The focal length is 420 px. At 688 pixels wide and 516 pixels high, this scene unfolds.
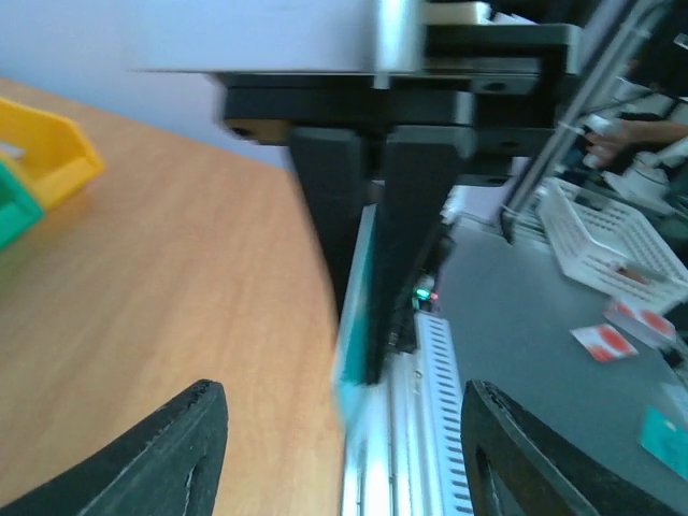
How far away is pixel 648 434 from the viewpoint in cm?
51.0

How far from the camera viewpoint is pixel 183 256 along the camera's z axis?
19.78 inches

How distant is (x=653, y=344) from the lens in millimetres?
662

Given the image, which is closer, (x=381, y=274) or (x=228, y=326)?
(x=381, y=274)

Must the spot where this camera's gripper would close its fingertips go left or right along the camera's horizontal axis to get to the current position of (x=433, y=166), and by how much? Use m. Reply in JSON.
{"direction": "right", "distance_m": 0.023}

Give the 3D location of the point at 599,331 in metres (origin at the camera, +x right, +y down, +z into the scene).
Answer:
(0.402, 0.119, 0.649)

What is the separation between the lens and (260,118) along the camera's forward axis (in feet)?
0.373

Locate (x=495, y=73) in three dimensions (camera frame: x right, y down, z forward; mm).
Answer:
(39, -45, 105)

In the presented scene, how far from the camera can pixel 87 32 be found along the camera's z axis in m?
0.671

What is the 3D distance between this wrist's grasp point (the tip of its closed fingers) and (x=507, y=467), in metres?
0.038

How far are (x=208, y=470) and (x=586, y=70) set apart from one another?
0.758 meters

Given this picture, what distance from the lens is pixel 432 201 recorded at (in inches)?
4.30

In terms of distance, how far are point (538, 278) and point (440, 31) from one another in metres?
0.703

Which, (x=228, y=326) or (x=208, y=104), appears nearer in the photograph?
(x=228, y=326)

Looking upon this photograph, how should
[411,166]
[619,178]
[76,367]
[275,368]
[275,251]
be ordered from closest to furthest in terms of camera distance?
[411,166]
[76,367]
[275,368]
[275,251]
[619,178]

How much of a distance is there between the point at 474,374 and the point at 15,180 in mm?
540

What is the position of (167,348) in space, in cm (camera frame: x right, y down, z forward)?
(-16.6, 9.0, 40.0)

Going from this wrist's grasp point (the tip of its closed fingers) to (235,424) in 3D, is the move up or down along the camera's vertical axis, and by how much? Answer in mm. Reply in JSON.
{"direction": "down", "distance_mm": 114}

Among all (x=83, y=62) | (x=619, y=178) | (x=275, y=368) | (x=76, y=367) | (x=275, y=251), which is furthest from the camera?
(x=619, y=178)

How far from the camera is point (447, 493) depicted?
373mm

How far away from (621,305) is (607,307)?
0.025m

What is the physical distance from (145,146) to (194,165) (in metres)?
0.081

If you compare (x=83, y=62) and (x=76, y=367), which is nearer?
(x=76, y=367)

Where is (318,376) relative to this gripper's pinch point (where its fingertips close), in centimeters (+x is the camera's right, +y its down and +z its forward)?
(-2.3, 9.1, 33.6)

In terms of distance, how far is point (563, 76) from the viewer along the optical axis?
10.5 centimetres

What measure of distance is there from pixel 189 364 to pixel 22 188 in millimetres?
253

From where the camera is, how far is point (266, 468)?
0.344 metres
